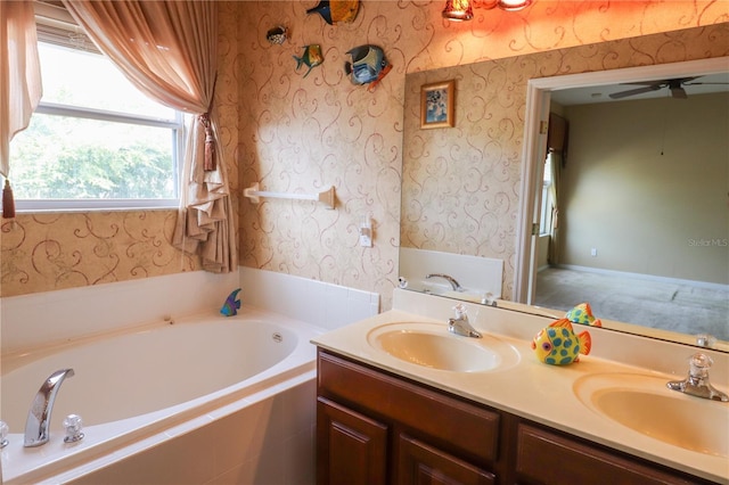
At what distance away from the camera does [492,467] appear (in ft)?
3.62

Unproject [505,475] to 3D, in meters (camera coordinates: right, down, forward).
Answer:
(0.36, 0.60, 1.08)

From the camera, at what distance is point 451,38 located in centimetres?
172

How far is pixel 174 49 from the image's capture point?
2.22 m

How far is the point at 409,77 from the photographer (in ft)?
6.07

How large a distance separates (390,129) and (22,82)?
1.55 m

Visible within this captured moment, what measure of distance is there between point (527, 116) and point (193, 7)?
1881 mm

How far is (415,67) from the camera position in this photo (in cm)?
184

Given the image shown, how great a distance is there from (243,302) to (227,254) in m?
0.38

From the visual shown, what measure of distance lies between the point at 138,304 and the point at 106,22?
55.1 inches

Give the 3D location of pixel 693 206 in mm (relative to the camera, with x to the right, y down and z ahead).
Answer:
(983, -107, 1254)

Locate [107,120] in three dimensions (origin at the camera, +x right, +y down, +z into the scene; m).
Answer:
(-1.32, -0.63, 2.15)

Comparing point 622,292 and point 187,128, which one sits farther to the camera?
point 187,128

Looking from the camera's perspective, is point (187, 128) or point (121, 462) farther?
point (187, 128)

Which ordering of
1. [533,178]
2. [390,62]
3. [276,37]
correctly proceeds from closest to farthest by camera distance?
[533,178]
[390,62]
[276,37]

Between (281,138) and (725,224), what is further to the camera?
(281,138)

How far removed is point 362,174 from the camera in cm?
206

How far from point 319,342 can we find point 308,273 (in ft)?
3.04

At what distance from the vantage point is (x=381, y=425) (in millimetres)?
1325

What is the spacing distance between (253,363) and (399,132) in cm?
153

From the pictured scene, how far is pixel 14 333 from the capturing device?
1858mm

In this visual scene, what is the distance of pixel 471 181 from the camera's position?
5.56 feet

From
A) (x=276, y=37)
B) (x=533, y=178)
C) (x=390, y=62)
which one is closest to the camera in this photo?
(x=533, y=178)
